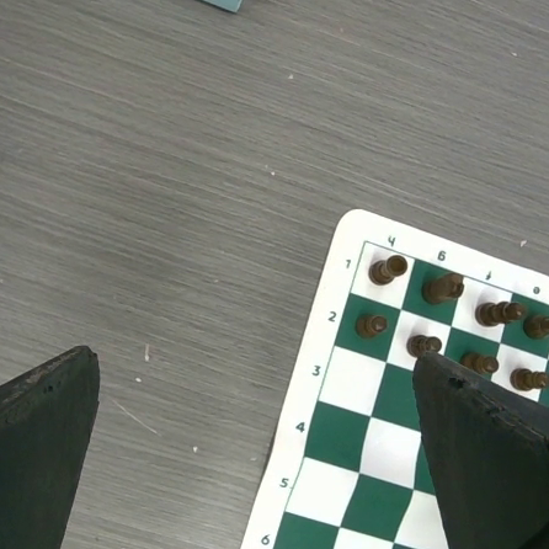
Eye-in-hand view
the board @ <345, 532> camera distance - 33.4 centimetres
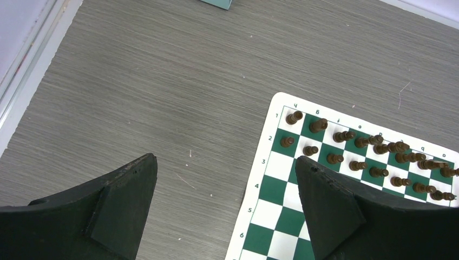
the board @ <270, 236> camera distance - 33.3 centimetres
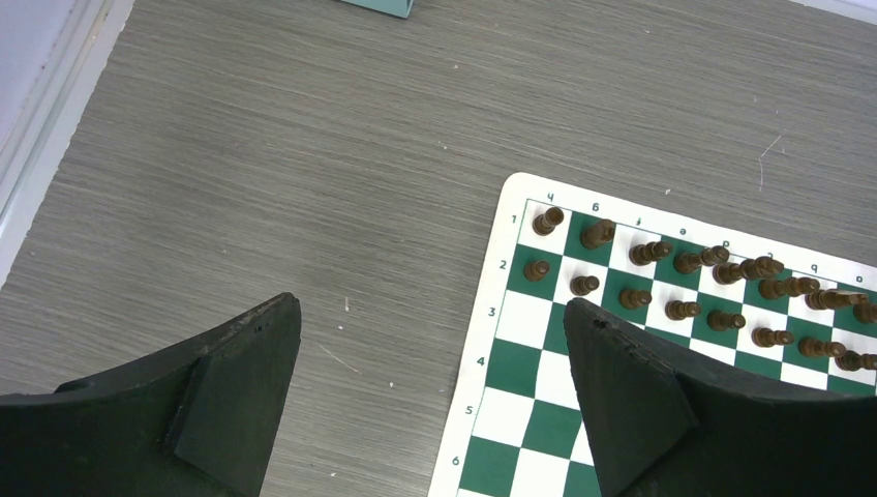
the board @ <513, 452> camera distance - 31.9 centimetres
